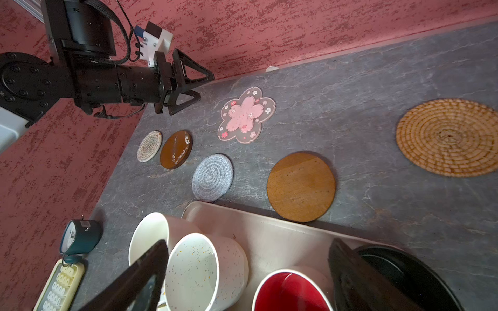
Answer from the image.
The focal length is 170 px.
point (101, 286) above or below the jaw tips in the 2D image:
below
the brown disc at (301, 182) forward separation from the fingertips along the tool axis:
17.6 centimeters
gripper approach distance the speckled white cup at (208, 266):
12.5 centimeters
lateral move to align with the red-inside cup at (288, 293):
right: 5.6 centimeters
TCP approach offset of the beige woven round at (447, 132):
15.8 centimeters
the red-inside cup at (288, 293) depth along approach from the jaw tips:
6.9 centimeters
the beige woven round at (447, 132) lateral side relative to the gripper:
right
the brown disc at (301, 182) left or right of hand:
right
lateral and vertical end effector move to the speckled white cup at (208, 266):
left: 6.6 centimeters; down: 21.1 centimeters
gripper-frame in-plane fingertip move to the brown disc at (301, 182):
right: 9.1 centimeters; down: 8.2 centimeters
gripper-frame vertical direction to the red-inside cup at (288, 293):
down
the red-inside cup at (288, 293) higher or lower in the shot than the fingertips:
lower
